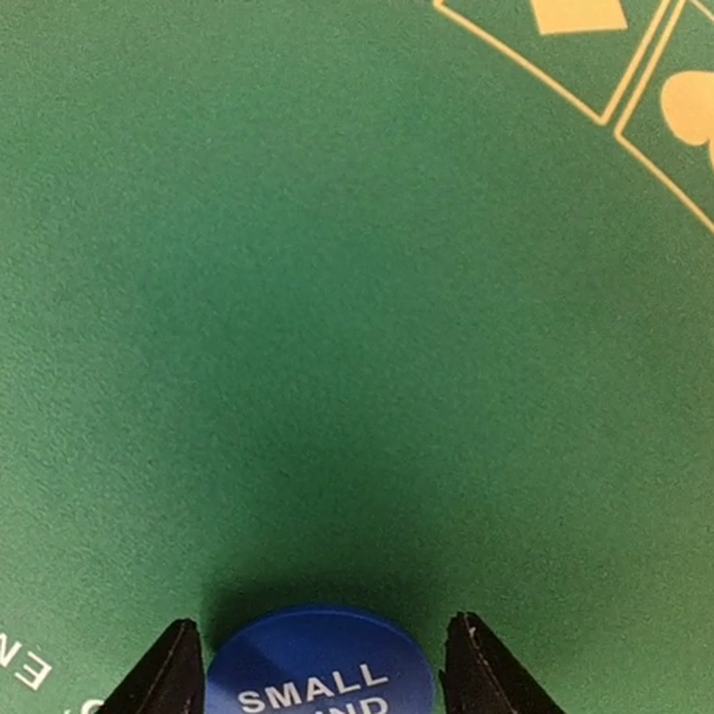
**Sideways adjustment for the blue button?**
Just about 0.1 inches left.

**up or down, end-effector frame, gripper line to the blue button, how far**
It's 0.3 inches down.

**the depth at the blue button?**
That's 3.7 inches.

